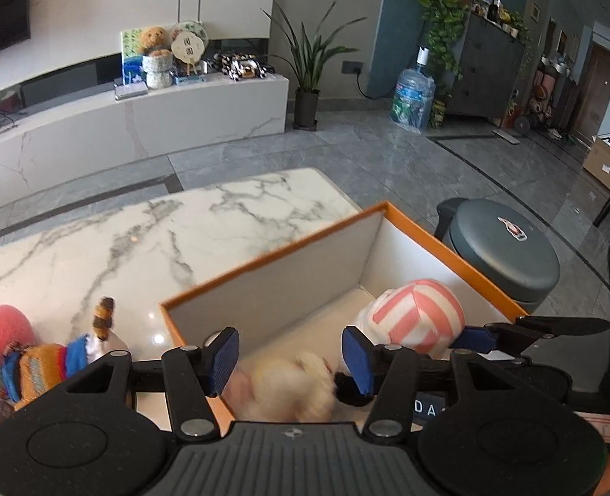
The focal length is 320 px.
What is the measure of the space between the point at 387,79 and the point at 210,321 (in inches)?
90.98

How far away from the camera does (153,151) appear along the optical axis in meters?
1.29

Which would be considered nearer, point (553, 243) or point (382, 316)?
point (382, 316)

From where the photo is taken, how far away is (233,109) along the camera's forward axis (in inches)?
54.18

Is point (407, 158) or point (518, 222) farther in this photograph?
point (407, 158)

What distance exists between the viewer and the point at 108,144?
1.14m

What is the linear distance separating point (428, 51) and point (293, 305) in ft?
6.83

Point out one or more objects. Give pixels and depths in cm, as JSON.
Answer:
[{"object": "box", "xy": [416, 229], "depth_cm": 26.8}, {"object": "marble table", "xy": [119, 246], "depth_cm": 35.7}, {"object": "bunny", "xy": [291, 390], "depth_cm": 19.3}, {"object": "knitted doll", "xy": [40, 364], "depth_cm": 17.7}]

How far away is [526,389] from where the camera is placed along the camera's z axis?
63 mm

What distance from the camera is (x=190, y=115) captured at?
1281 millimetres

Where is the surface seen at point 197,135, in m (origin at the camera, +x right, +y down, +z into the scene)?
(-0.493, -0.523, 1.366)

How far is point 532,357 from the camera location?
127 millimetres

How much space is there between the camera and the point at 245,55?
4.595 ft

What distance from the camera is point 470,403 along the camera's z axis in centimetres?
6.3

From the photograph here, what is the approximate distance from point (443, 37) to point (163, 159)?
197.2cm

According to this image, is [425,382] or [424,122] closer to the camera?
[425,382]

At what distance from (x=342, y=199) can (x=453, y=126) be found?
7.422ft

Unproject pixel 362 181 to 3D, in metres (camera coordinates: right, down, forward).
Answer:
(0.250, -0.288, 1.354)
